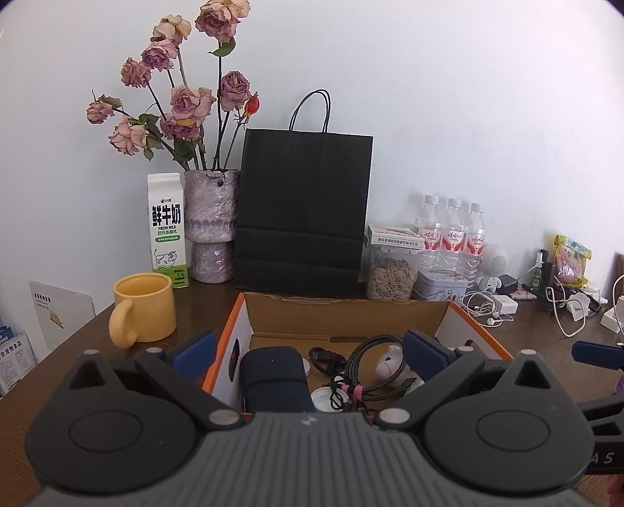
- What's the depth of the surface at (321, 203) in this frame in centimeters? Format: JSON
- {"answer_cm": 55.0}
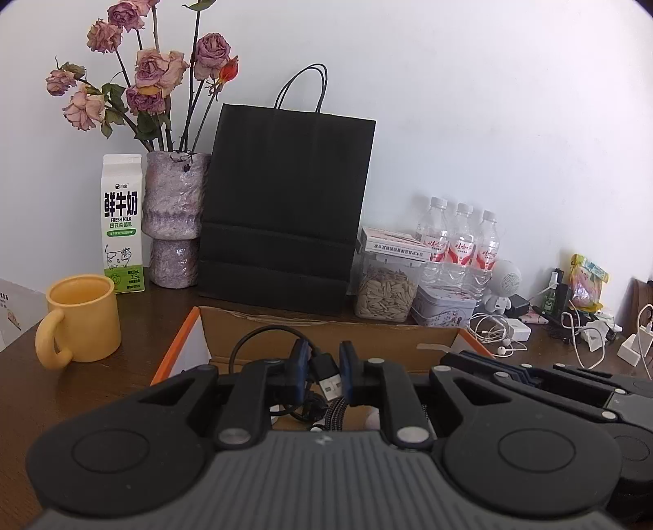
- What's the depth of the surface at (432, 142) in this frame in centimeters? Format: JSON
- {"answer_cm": 54.3}
